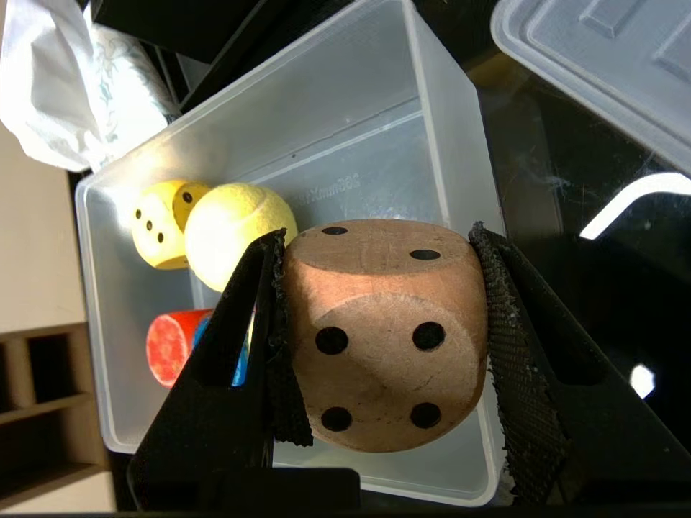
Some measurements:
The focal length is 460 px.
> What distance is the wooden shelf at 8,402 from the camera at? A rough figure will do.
97 cm
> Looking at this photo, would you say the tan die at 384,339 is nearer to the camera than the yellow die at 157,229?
Yes
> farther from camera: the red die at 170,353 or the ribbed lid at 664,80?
The red die
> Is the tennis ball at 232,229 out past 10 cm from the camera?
Yes
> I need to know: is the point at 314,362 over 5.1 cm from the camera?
Yes
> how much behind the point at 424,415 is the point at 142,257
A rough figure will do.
23 cm
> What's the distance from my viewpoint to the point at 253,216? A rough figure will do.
24 cm
